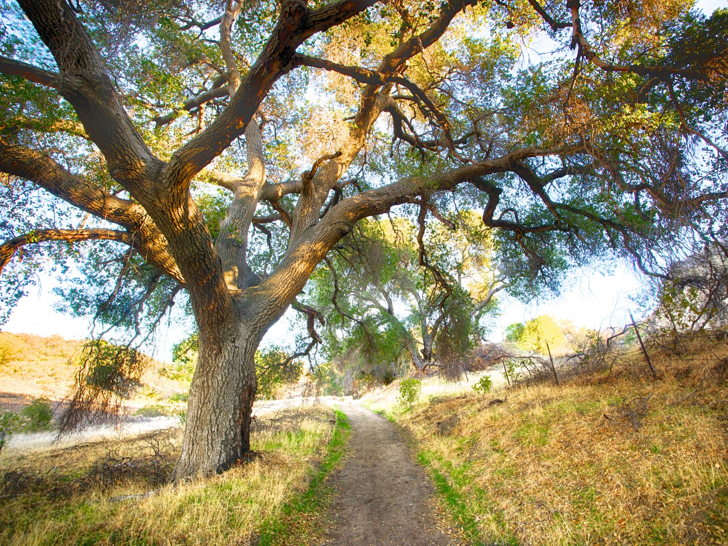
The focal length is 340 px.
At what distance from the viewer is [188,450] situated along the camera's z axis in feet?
18.1

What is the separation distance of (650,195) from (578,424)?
3.82 metres

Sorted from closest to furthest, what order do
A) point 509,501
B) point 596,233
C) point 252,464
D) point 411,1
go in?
point 509,501, point 252,464, point 411,1, point 596,233

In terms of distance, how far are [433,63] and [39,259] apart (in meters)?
8.19

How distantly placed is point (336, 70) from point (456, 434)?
322 inches

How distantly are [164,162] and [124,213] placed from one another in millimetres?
1445

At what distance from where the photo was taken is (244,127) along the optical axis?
14.9ft

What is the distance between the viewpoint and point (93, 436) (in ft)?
41.0

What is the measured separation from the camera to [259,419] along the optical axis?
1198 centimetres

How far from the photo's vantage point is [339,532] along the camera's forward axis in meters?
4.50

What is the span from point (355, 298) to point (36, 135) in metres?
15.0

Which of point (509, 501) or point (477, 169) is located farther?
point (477, 169)

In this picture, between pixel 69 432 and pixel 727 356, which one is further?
pixel 69 432

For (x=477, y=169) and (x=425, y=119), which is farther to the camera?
(x=425, y=119)

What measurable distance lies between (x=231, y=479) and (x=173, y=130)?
7.72 metres

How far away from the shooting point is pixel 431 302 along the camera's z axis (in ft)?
34.9

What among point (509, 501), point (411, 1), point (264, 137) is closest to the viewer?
point (509, 501)

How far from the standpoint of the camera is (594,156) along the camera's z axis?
4527 millimetres

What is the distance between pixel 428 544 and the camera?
13.3 ft

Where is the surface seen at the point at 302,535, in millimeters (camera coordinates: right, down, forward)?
(-770, 3330, 4322)

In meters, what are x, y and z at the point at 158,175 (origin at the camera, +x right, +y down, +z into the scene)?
(-2.63, -1.25, 4.48)

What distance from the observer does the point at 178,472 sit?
5437mm

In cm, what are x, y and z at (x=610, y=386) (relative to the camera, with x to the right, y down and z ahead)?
(549, 252, 723)
